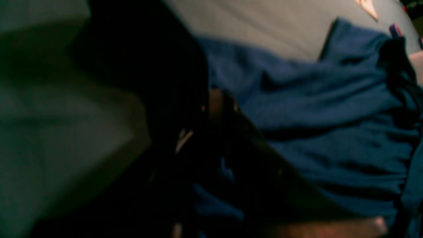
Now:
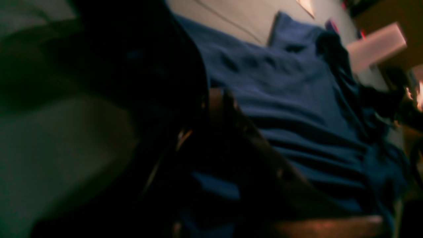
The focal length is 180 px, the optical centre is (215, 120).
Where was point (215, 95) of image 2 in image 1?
on the gripper
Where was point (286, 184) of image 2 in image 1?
on the gripper
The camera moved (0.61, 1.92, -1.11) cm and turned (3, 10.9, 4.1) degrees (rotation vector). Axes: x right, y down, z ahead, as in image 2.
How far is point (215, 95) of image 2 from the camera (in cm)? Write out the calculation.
Same point in image 1: it moves with the camera, so can't triangulate
Depth by eye ~ 10.6 cm
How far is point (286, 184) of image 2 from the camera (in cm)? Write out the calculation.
Same point in image 1: it moves with the camera, so can't triangulate
Depth by eye ~ 5.7 cm
